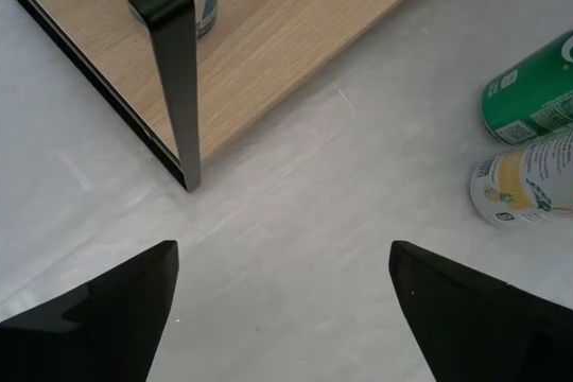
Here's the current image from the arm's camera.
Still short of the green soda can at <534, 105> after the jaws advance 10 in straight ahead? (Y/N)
N
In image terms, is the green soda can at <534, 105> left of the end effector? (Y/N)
N
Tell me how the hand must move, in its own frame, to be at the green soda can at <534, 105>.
7.4 in right, then 1.3 in up, then 5.8 in forward
